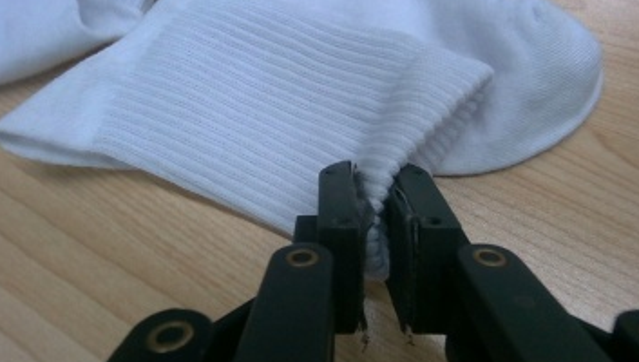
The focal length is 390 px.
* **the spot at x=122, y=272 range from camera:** 118mm
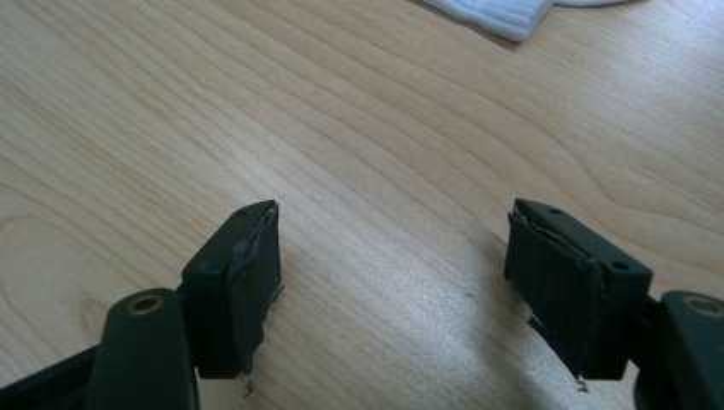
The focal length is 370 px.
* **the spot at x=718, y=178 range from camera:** 119mm
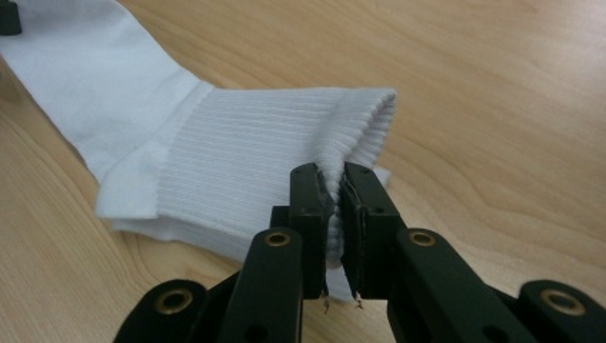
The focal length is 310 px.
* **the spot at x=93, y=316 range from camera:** 157mm
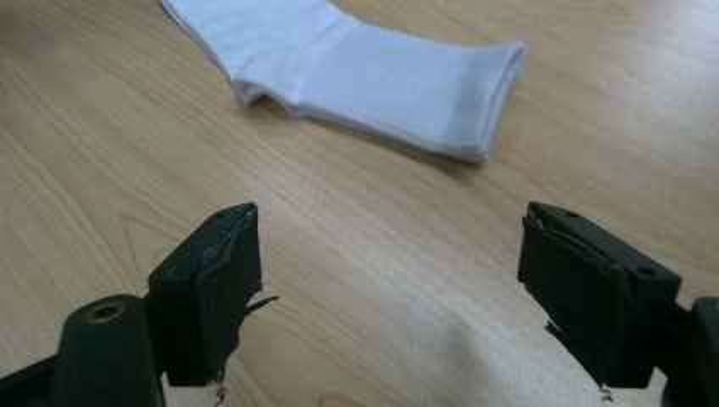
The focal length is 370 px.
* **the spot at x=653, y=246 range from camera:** 154mm
